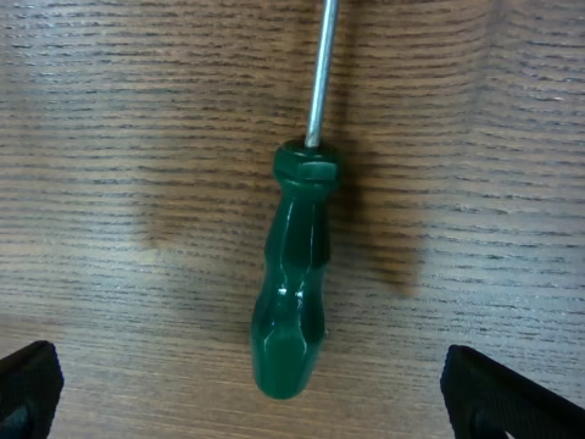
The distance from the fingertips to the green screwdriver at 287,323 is 0.5 in.
